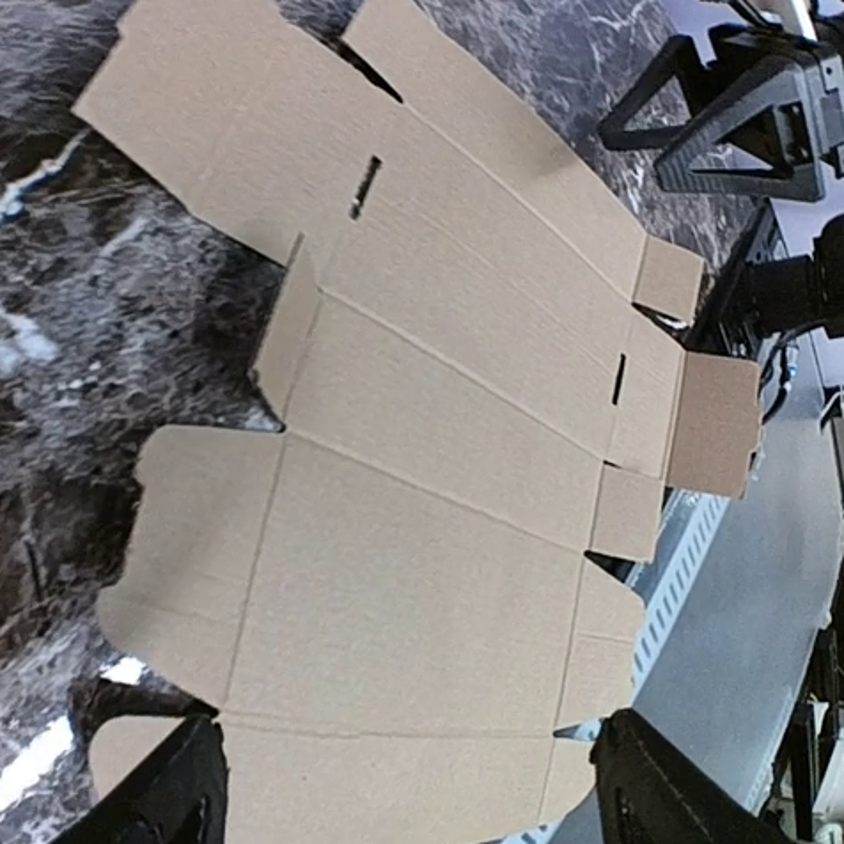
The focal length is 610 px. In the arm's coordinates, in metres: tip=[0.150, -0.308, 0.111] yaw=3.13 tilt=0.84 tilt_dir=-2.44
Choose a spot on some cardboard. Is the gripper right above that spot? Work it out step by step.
Cardboard: at (367, 578)
Where the gripper would land: (209, 637)
Offset right in the image ≈ 0.059 m
Offset up in the image ≈ 0.012 m
Image right, in the arm's axes = (cos(yaw), sin(yaw)) = (cos(3.13), sin(3.13)) = (-1.000, 0.012)
Image up, in the arm's axes = (-sin(yaw), cos(yaw)) = (-0.012, -1.000)
Move = offset right × image right + offset up × image up = 0.059 × (-1.000, 0.012) + 0.012 × (-0.012, -1.000) = (-0.059, -0.011) m
Target = tip + move = (0.150, -0.308) + (-0.059, -0.011) = (0.091, -0.319) m
Length of the move = √((-0.059)² + (-0.011)²) = 0.060 m
Lined up (within 0.02 m)? 0.060 ≥ 0.02, so no
